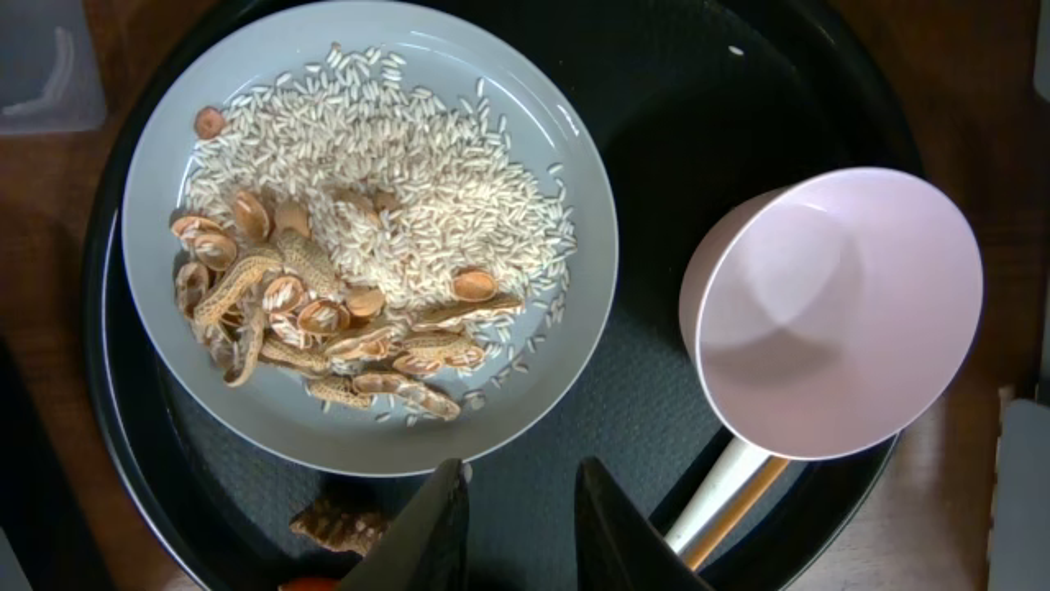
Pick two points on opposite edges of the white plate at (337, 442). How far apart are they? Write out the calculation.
True span ≈ 18.5 cm
Opposite edges: (123, 238), (616, 238)
Apparent span = 616 - 123 = 493 px
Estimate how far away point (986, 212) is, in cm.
26.0
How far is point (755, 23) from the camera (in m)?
0.217
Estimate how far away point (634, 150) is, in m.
0.228
